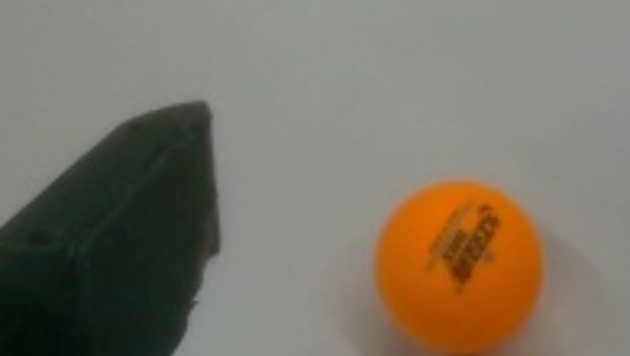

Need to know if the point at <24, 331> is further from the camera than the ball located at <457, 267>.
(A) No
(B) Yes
A
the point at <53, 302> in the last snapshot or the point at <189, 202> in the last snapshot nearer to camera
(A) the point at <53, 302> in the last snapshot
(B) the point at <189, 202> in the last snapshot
A
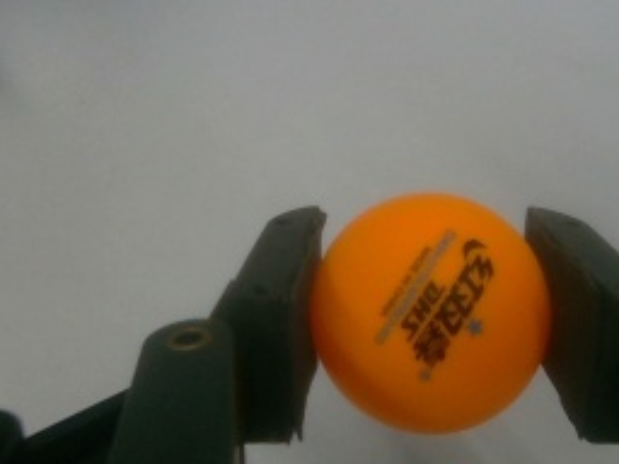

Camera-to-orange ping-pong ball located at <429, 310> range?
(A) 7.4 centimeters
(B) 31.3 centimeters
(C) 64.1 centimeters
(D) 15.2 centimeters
A
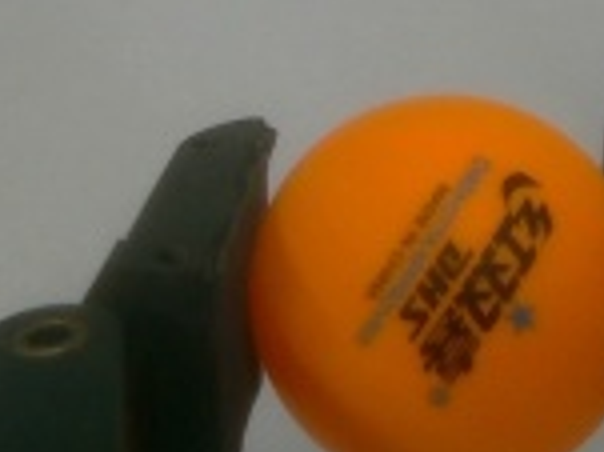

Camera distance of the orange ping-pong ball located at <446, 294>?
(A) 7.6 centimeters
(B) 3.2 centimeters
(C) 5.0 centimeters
A
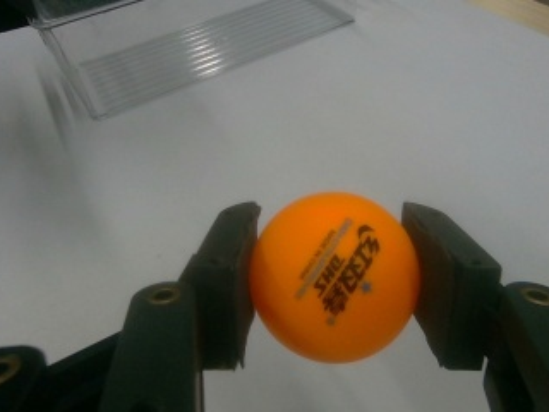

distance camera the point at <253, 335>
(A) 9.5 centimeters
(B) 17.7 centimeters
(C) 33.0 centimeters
B
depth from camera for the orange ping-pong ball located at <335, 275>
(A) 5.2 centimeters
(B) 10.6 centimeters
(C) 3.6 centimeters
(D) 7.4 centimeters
D
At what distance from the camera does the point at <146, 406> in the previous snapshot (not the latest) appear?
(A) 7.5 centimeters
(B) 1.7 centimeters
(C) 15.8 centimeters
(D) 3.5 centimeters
A
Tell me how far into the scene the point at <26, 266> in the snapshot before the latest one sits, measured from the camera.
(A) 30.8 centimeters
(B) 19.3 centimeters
B
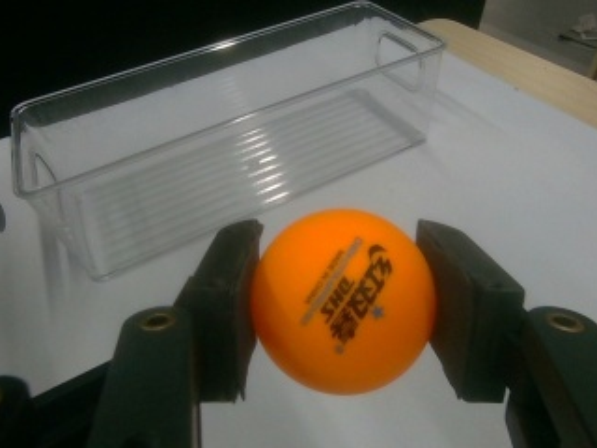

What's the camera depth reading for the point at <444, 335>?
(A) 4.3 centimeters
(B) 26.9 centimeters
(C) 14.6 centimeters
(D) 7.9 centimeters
D
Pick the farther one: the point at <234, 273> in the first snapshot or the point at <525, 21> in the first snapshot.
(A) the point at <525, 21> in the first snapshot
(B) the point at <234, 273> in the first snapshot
A
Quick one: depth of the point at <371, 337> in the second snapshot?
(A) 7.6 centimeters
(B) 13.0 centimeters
A
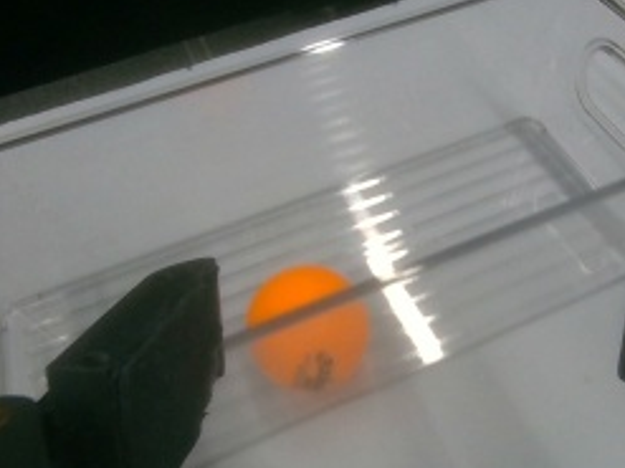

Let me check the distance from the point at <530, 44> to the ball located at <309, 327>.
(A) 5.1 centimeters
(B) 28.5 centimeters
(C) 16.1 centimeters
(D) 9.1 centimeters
C
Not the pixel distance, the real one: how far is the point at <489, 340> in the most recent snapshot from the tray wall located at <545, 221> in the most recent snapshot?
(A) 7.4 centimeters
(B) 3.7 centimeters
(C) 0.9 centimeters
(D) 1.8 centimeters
A
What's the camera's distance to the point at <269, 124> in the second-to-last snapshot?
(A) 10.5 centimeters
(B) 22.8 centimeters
B
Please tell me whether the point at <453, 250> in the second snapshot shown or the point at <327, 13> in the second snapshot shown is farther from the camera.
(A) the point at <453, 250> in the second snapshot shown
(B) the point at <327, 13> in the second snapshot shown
B
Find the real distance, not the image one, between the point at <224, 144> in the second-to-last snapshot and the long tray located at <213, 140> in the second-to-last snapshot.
0.8 centimeters
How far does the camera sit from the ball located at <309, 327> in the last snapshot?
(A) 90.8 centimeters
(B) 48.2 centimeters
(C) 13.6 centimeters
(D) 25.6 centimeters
C
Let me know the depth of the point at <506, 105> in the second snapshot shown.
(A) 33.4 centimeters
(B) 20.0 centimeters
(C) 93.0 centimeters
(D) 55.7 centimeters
B
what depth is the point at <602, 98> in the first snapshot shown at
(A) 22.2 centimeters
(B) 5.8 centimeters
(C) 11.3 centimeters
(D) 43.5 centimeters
A
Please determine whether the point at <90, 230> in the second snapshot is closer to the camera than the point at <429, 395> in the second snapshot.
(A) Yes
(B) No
B
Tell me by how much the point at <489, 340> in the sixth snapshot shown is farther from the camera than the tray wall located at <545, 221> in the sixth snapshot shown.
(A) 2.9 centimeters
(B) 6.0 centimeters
B
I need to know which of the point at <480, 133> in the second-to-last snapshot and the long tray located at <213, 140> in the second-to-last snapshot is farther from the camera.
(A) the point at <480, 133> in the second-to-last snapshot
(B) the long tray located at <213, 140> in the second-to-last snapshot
A
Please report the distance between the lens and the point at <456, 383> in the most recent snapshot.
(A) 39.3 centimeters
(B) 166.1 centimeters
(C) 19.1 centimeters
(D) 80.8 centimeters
C
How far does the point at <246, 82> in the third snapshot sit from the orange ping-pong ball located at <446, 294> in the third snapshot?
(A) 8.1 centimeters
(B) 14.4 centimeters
B
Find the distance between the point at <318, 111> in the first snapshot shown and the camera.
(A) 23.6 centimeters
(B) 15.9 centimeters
A
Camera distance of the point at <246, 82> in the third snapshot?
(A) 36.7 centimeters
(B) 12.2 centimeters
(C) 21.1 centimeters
C
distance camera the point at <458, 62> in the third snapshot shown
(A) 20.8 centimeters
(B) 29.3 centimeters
A
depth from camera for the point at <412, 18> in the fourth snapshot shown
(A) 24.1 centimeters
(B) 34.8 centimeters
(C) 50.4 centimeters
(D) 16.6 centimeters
B
